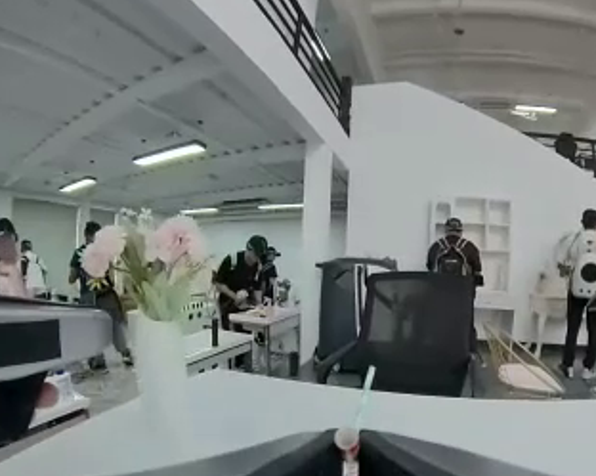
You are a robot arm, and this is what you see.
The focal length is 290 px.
Operator: the surface at (x=562, y=335) or the surface at (x=106, y=129) nearer to camera
Tell me briefly.
Robot: Should be the surface at (x=562, y=335).
Operator: From where this photo was taken, how far away is the surface at (x=581, y=188)? Use m. Tell me briefly.
Robot: Maybe 2.91 metres.
Operator: The surface at (x=319, y=113) is how far from the camera? Use m. Tell me briefly.
Robot: Around 3.23 metres.
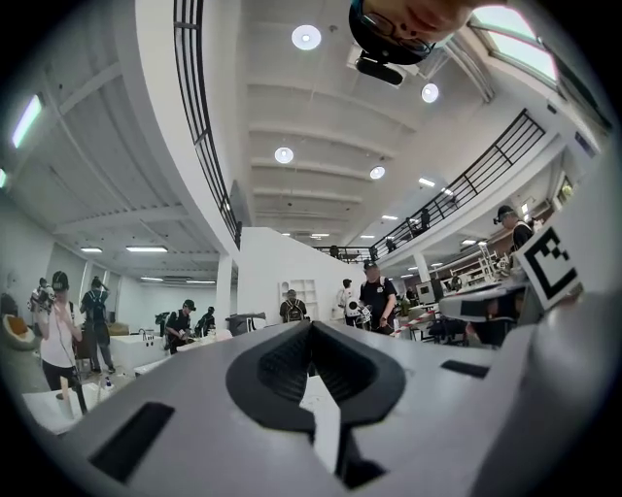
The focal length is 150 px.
Operator: the surface at (x=395, y=187) or the surface at (x=357, y=282) nearer to camera
Tell me briefly.
Robot: Should be the surface at (x=357, y=282).
Operator: From where this photo was taken, how far away is the surface at (x=358, y=143)? Use m. Tell me briefly.
Robot: Maybe 4.81 metres.
Operator: The surface at (x=349, y=304) is how far from the camera? Use m. Tell me briefly.
Robot: Around 3.16 metres.
